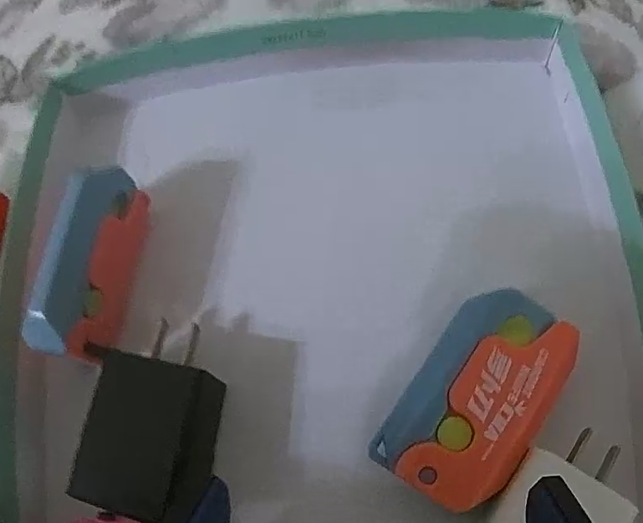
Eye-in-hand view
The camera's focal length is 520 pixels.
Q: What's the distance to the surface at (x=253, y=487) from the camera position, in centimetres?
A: 15.9 cm or so.
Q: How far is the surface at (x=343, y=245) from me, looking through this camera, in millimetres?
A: Somewhere near 186 mm.
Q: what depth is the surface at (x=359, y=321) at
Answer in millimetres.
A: Maybe 175 mm.
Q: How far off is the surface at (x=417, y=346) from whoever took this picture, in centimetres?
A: I'd say 17.0 cm.
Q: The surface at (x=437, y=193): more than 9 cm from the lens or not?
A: Yep.
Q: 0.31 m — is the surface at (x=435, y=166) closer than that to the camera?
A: Yep.
